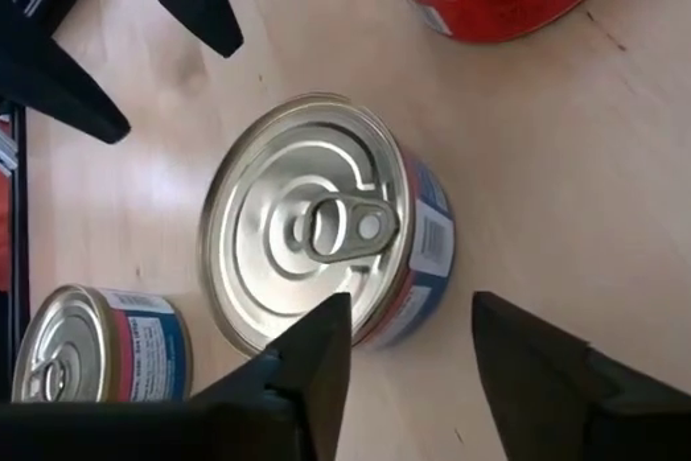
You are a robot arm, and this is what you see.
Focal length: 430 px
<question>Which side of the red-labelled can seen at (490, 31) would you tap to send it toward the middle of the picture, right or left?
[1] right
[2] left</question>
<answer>1</answer>
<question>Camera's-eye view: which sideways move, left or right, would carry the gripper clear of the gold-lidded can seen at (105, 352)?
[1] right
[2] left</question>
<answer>1</answer>
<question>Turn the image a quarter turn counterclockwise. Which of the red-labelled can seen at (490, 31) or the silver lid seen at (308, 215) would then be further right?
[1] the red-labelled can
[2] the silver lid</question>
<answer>2</answer>
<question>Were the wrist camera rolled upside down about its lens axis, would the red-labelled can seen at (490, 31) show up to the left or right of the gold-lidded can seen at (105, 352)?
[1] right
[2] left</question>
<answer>2</answer>
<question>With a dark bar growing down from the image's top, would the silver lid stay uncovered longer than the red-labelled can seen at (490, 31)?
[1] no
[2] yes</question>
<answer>2</answer>
